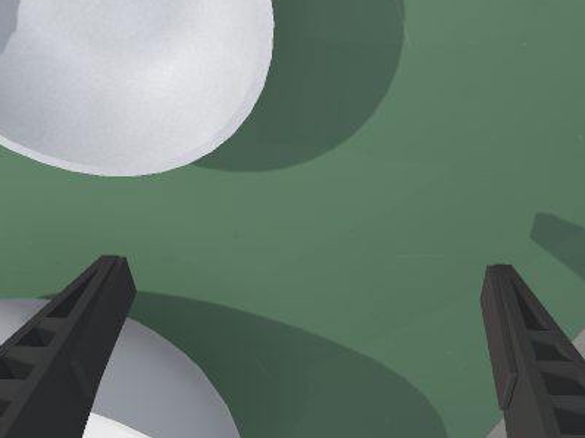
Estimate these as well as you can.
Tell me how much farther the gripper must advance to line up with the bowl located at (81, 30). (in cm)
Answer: 7.6
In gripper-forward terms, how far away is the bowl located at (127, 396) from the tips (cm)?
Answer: 2.5
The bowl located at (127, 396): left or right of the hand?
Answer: left
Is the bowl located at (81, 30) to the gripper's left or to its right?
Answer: left
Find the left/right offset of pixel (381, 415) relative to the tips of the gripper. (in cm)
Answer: right: 2.0
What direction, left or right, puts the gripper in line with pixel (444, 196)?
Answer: right
